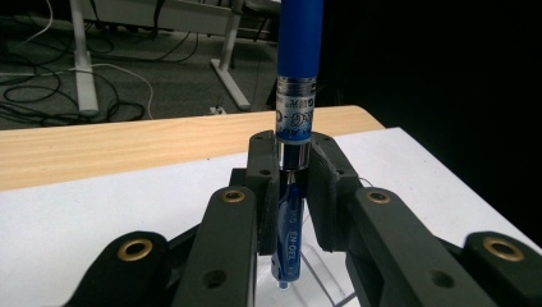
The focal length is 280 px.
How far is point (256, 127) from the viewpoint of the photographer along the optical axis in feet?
1.368

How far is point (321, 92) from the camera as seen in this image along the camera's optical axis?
1.361 m

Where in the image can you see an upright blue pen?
(297, 77)

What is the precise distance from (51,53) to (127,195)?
150.9 centimetres

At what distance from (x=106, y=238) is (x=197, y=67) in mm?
1608

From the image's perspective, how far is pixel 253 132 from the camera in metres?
0.406

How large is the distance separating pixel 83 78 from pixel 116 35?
1.787ft

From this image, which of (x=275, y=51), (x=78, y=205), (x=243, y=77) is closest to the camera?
(x=78, y=205)

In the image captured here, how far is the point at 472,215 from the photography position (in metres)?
0.398

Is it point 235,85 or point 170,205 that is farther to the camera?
point 235,85

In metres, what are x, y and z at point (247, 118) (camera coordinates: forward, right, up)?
(0.425, -0.035, 0.053)

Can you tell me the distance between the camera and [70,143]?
28.9cm

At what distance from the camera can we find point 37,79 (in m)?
1.170

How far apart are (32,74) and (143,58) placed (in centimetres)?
52.6

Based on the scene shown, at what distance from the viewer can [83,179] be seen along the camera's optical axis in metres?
0.247

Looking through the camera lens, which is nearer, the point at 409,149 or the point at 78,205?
the point at 78,205

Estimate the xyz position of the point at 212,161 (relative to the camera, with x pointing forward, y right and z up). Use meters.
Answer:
(0.313, -0.065, -0.010)

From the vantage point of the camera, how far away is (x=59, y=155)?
275 millimetres
